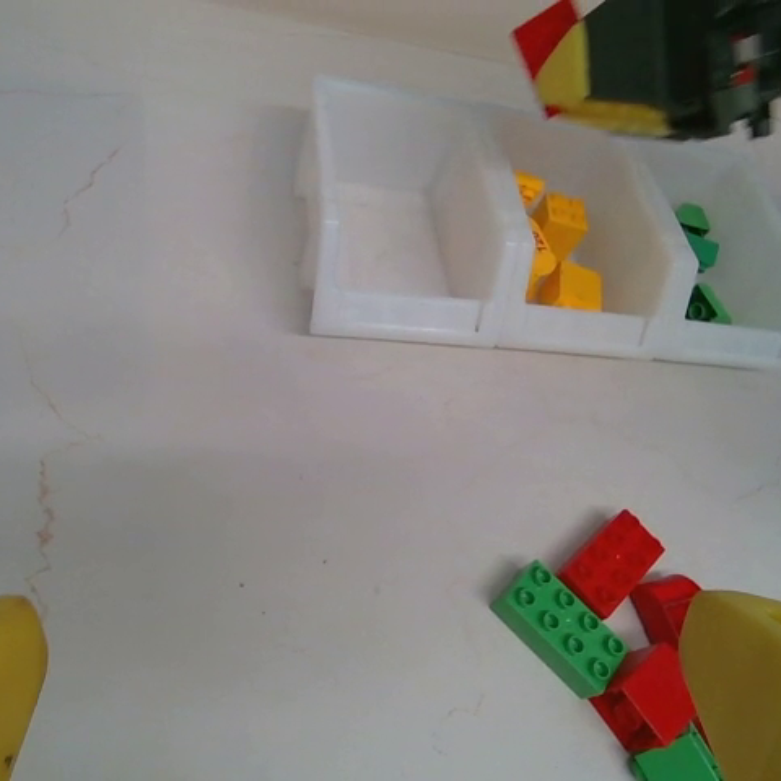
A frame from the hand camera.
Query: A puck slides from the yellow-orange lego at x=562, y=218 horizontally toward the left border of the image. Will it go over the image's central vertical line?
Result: yes
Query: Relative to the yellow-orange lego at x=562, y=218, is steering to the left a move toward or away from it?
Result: away from
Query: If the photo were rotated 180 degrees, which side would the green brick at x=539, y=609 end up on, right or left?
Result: left
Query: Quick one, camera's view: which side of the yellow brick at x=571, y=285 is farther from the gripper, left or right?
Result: right
